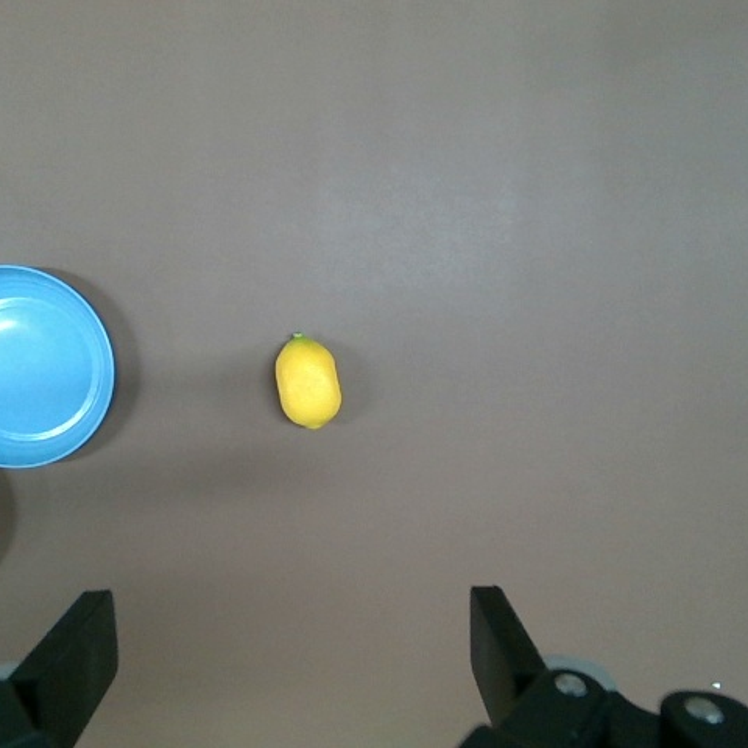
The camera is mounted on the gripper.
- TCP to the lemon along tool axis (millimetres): 390
